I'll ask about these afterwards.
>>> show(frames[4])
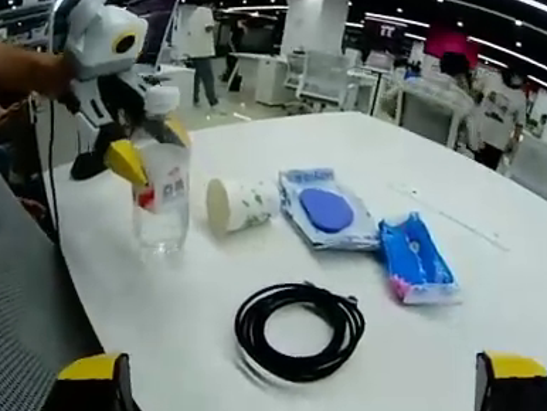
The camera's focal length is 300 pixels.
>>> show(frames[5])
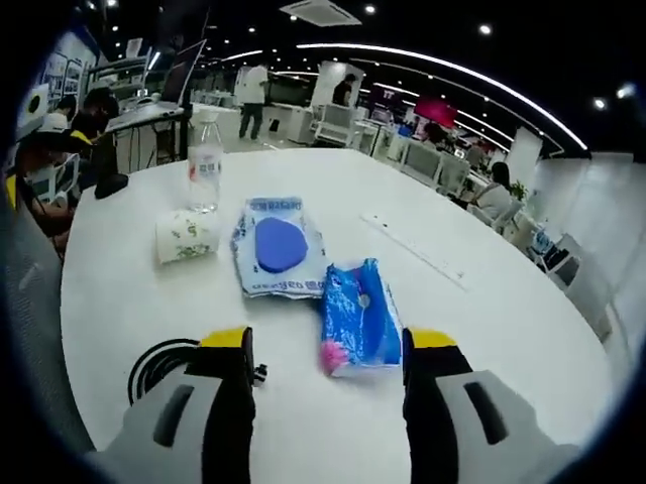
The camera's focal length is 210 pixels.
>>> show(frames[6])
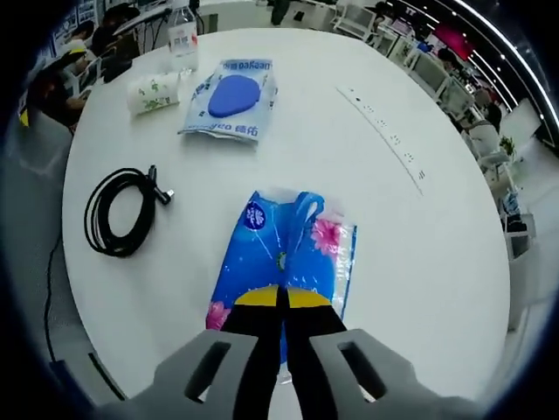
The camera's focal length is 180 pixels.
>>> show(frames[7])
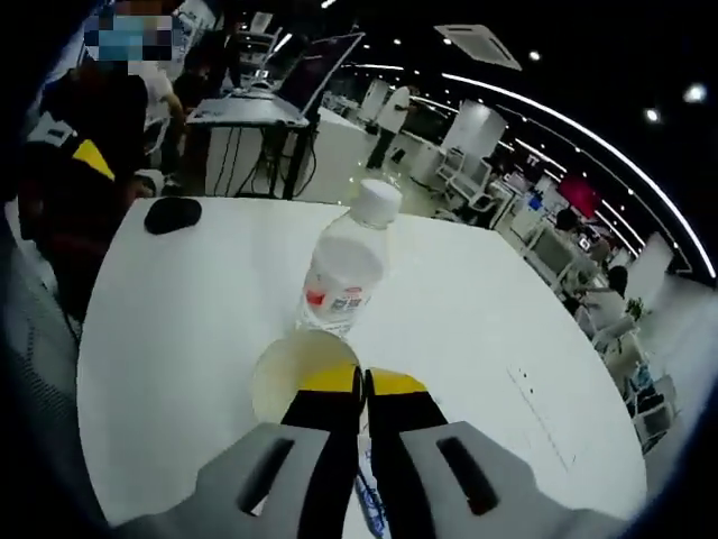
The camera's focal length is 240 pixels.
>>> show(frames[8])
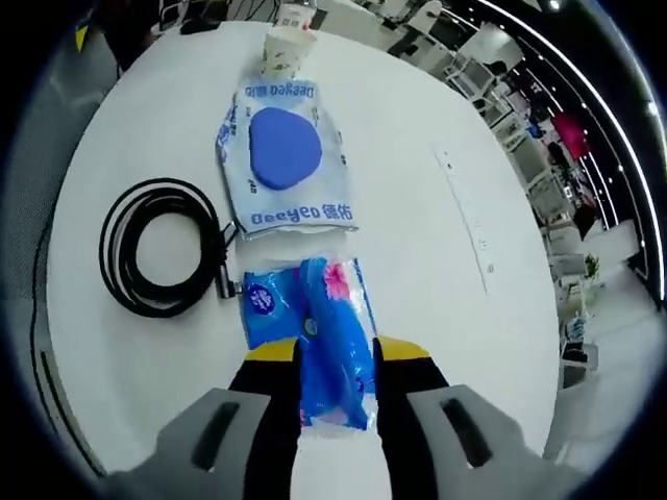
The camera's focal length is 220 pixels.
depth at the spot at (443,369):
207 mm
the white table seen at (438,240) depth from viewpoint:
267 mm
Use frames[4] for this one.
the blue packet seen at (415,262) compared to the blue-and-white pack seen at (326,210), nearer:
The blue packet
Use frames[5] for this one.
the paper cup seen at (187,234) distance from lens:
212 mm
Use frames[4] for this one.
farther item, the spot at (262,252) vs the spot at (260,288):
The spot at (262,252)
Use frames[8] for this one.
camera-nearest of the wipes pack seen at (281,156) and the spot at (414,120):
The wipes pack seen at (281,156)
